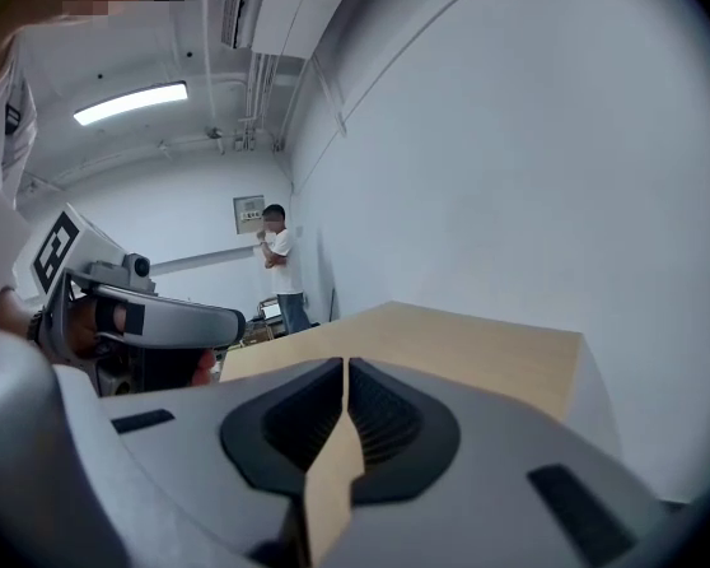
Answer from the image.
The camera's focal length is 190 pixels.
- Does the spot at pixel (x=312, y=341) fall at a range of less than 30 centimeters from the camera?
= No
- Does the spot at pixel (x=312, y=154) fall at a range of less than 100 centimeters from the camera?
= No
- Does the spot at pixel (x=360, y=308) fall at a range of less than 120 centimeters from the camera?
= No
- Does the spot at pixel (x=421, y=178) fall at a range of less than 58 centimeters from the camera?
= No
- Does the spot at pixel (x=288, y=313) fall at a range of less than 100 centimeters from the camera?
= No
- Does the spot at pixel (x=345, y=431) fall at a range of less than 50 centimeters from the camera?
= Yes
